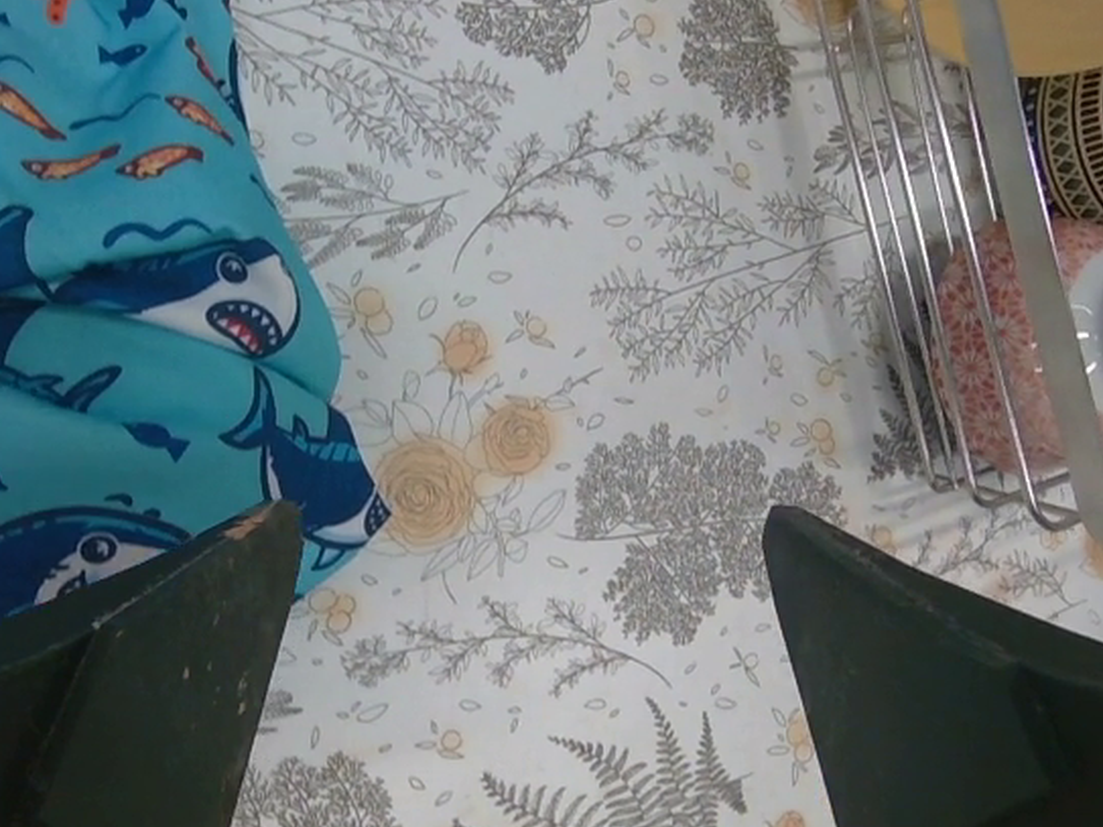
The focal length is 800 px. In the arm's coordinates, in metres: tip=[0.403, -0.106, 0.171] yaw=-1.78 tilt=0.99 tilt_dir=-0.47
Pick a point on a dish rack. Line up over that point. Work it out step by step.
Dish rack: at (1097, 484)
Spot straight below the gripper: (387, 500)
Gap right in the image ≈ 0.209 m
Gap up in the image ≈ 0.008 m
Image right, in the arm's axes = (cos(yaw), sin(yaw)) = (cos(-1.78), sin(-1.78)) = (-0.208, -0.978)
Image up, in the arm's axes = (-sin(yaw), cos(yaw)) = (0.978, -0.208)
Move = gap right × image right + gap up × image up = 0.209 × (-0.208, -0.978) + 0.008 × (0.978, -0.208) = (-0.036, -0.206) m
New position = tip + move = (0.403, -0.106) + (-0.036, -0.206) = (0.367, -0.312) m
Length of the move = √((-0.036)² + (-0.206)²) = 0.209 m
Already lined up (within 0.02 m)? 0.209 ≥ 0.02, so no
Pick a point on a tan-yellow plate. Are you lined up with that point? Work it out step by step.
Tan-yellow plate: at (1089, 1)
Spot straight below the gripper: (387, 500)
Gap right in the image ≈ 0.227 m
Gap up in the image ≈ 0.179 m
Image right, in the arm's axes = (cos(yaw), sin(yaw)) = (cos(-1.78), sin(-1.78)) = (-0.208, -0.978)
Image up, in the arm's axes = (-sin(yaw), cos(yaw)) = (0.978, -0.208)
Move = gap right × image right + gap up × image up = 0.227 × (-0.208, -0.978) + 0.179 × (0.978, -0.208) = (0.128, -0.259) m
New position = tip + move = (0.403, -0.106) + (0.128, -0.259) = (0.531, -0.365) m
Length of the move = √(0.128² + (-0.259)²) = 0.289 m
Lined up (within 0.02 m)? 0.289 ≥ 0.02, so no
